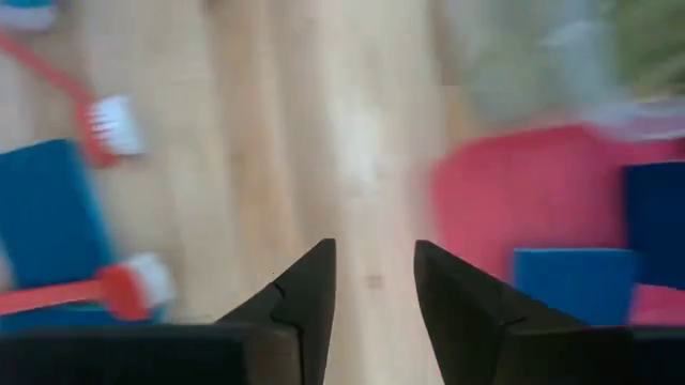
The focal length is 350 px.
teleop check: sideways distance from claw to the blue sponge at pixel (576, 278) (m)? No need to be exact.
right 0.18

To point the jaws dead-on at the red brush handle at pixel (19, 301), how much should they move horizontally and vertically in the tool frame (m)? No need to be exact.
left 0.23, then down 0.10

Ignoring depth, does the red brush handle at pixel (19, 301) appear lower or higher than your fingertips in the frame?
lower

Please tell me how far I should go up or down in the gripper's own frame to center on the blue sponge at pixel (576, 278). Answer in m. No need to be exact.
down 0.11

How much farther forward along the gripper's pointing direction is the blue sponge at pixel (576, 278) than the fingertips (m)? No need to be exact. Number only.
0.14

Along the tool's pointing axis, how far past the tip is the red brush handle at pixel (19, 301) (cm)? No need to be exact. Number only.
10

